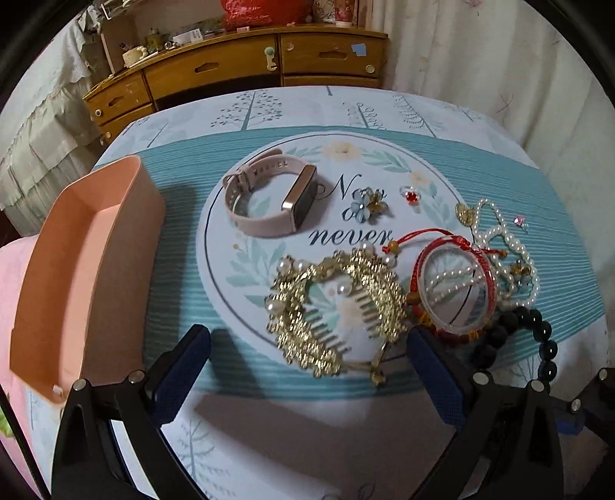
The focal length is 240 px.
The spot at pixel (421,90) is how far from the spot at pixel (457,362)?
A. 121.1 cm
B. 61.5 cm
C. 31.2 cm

B

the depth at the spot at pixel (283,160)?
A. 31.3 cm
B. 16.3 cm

B

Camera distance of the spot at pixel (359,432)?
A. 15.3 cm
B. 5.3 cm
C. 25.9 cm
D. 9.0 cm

D

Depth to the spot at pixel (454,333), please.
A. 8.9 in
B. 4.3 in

B

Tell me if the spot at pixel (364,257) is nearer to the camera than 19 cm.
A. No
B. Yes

B

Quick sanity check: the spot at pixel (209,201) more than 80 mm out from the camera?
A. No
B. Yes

B

